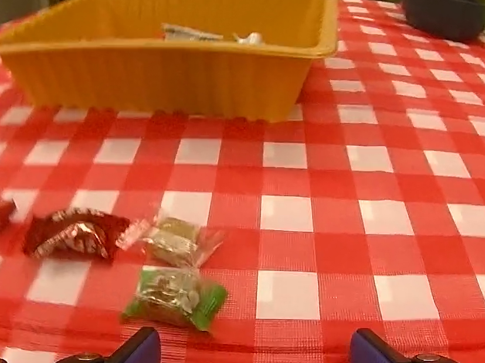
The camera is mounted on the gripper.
Based on the photo, is the green snack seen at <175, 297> narrow enough to grip with fingers that open to 4 cm? (yes/no)

Yes

Given the green snack, is the orange tray seen at <97, 49> left or right of it in the image?

Left

Does the orange tray seen at <97, 49> lie closer to the camera than the green snack, or farther from it?

Farther

To get to the orange tray seen at <97, 49>, what vertical direction in the photo does the green snack need to move in?

Up

